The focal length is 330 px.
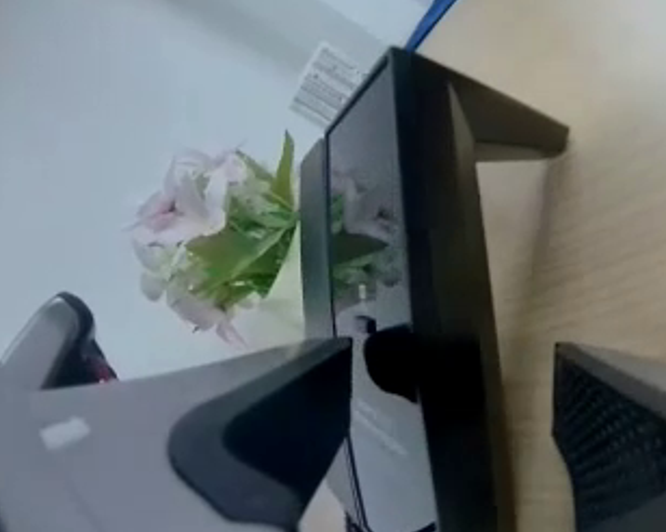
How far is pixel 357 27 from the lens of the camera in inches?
39.90

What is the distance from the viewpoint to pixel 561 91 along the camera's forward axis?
0.447ft

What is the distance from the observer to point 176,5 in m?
1.016

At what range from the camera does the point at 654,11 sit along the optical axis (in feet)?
0.246

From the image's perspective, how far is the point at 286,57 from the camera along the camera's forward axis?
115.9cm

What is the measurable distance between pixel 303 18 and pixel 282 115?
0.402 meters

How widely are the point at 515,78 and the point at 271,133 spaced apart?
39.68 inches

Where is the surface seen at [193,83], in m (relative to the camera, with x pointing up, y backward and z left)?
(0.562, -1.002, 0.498)

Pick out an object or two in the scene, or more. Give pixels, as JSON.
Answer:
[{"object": "telephone", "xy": [414, 312]}]

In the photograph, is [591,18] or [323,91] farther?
[323,91]

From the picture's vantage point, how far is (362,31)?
1024mm

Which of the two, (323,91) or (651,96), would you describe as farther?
(323,91)

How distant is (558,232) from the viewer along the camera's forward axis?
122 mm

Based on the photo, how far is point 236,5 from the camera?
1083mm

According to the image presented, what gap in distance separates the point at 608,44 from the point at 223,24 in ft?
4.543

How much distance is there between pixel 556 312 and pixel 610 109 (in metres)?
0.101

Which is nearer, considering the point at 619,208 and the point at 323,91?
the point at 619,208

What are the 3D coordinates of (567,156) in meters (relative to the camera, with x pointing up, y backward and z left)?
(0.050, -0.124, -0.113)
